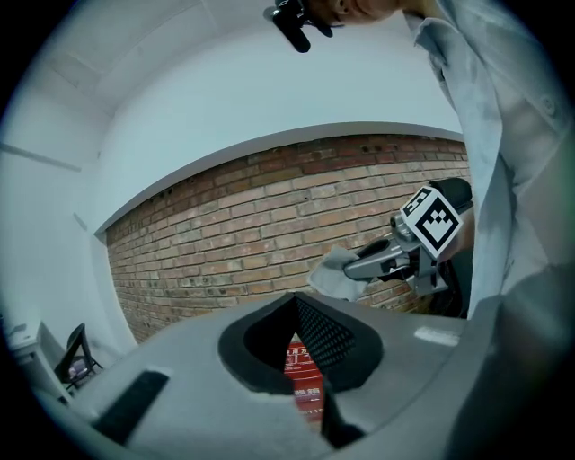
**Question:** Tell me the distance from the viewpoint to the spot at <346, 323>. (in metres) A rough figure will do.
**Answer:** 0.06 metres

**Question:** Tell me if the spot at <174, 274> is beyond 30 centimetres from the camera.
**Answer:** yes

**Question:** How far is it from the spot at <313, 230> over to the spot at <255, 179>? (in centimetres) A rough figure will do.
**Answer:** 35 centimetres

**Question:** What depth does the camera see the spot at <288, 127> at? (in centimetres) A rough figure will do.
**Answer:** 44 centimetres

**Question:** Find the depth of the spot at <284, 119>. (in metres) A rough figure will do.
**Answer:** 0.44 metres

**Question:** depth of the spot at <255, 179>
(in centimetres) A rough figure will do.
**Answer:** 59 centimetres

